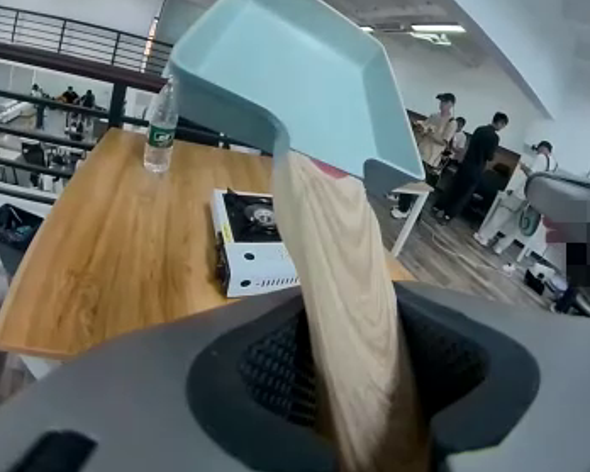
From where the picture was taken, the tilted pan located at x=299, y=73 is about 173 millimeters away.
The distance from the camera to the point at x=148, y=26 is 4034 millimeters.
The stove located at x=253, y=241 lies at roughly 603 millimeters from the camera.
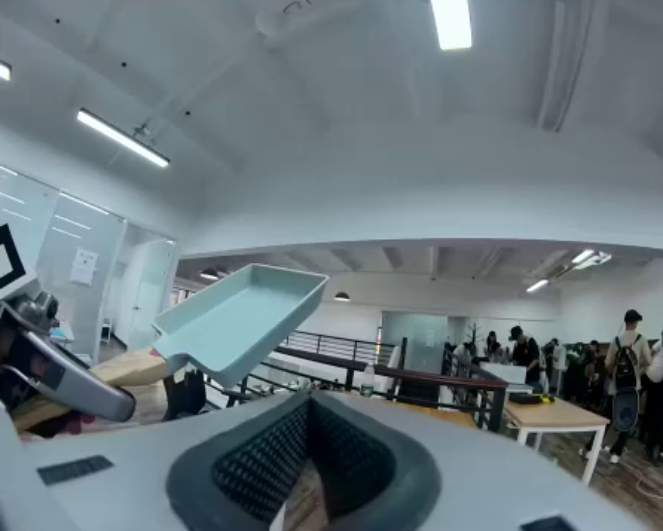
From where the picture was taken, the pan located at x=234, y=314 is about 302 millimeters away.
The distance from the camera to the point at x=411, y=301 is 6752 millimeters.
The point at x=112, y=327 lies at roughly 3514 millimeters from the camera.
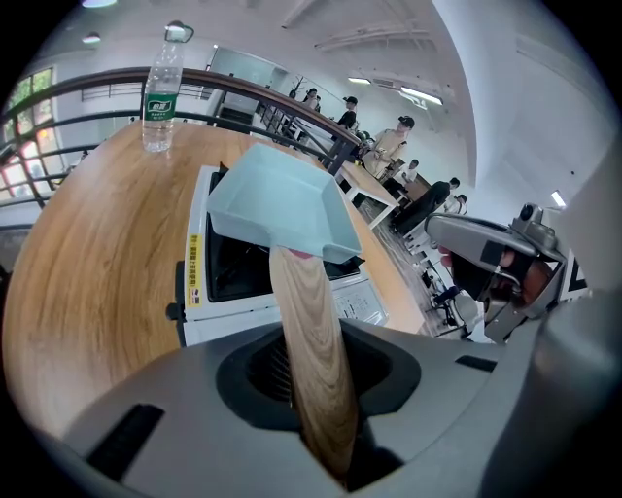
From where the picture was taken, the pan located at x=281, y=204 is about 186 millimeters away.
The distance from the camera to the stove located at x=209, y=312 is 105 millimeters.
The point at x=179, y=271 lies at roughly 112 millimeters from the camera.
